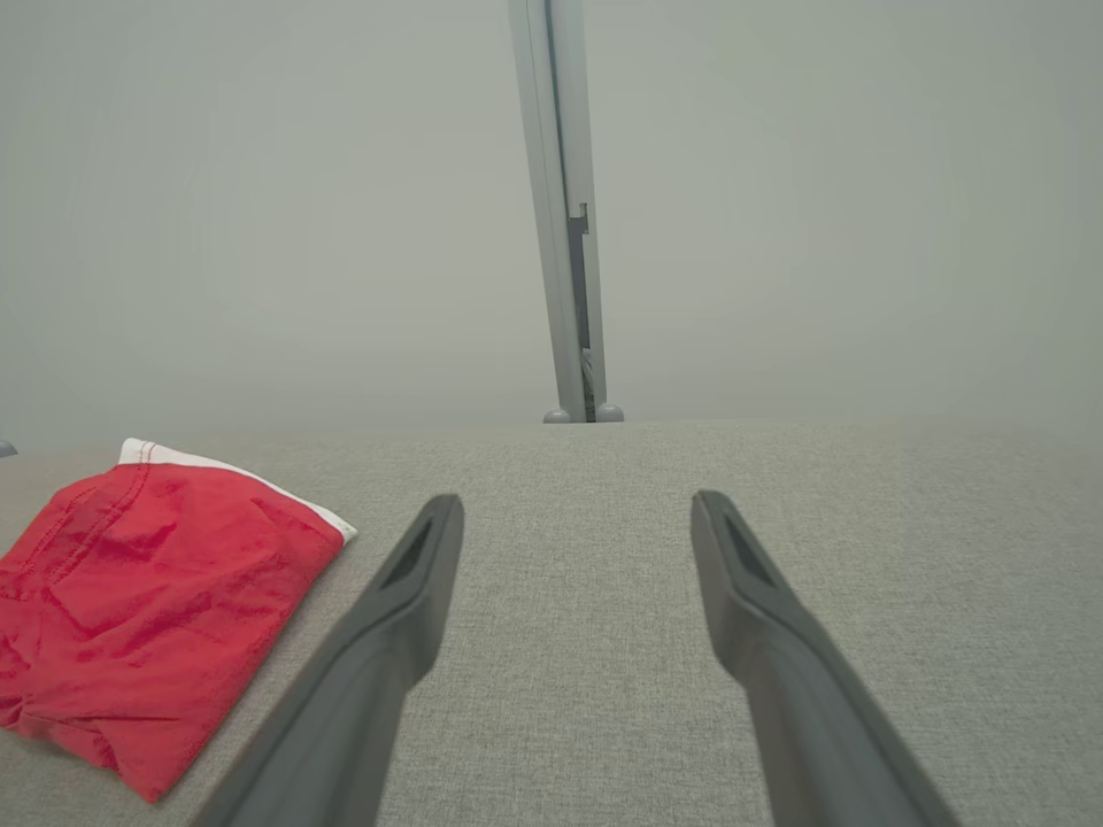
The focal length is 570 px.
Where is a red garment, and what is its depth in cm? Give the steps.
Pixel: (107, 644)
Endpoints: (17, 730), (211, 459)
Size in pixels = √((211 − 17)² + (730 − 459)²) = 333 px
Actual size ≈ 15.6 cm
Depth = focal length × actual size / size in pixels = 570 × 15.6 / 333 = 26.7 cm
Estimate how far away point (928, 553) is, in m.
0.306
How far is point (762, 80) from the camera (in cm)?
58.3
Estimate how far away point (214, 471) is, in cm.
32.9
